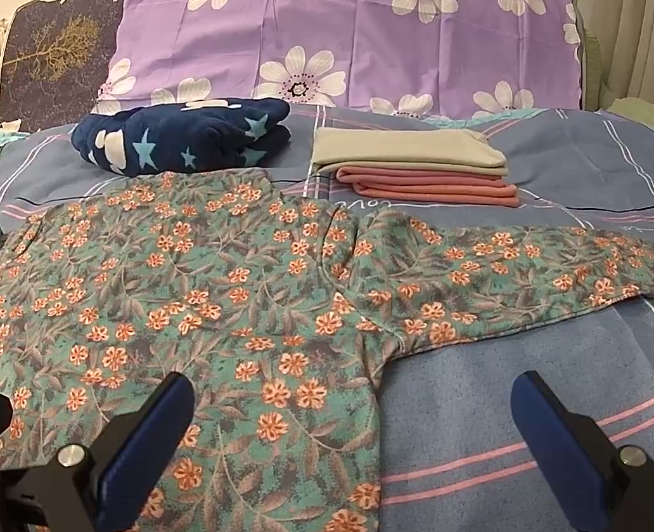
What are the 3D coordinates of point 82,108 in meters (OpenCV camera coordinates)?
(-0.754, -0.473, 0.945)

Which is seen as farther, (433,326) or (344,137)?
(344,137)

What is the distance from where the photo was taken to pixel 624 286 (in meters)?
0.269

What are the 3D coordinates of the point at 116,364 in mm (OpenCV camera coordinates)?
(-156, 72, 251)

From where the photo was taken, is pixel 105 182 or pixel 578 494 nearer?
pixel 578 494

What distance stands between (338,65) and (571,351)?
0.953 m

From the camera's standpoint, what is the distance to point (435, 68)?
960mm

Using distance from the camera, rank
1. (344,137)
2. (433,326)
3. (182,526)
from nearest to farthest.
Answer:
(182,526) → (433,326) → (344,137)

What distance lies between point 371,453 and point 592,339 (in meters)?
0.192

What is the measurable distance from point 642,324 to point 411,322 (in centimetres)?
20.6

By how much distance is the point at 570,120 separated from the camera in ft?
2.211

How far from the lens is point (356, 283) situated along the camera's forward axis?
306mm

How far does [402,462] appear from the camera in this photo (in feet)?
0.671

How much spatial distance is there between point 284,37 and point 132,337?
955 mm

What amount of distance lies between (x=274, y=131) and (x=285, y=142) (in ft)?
0.097

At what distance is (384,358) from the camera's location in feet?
0.798

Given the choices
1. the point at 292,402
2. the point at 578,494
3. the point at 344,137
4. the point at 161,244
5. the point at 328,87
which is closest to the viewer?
the point at 578,494

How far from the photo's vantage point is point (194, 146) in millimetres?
462

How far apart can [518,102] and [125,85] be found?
3.783 ft

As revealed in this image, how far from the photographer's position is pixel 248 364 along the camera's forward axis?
252 millimetres

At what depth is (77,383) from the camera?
0.229 metres

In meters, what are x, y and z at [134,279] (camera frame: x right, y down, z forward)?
(-0.178, 0.012, 0.327)

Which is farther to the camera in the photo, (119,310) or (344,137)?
(344,137)
